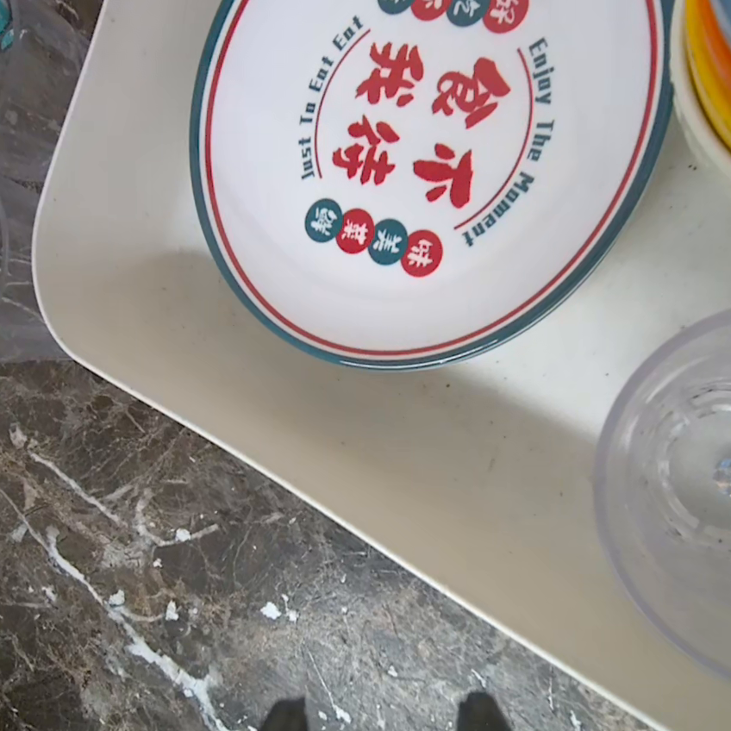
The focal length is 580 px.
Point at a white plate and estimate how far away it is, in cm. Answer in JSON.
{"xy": [432, 94], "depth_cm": 23.9}
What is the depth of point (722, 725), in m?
0.159
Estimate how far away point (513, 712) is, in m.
0.241
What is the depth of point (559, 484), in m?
0.233
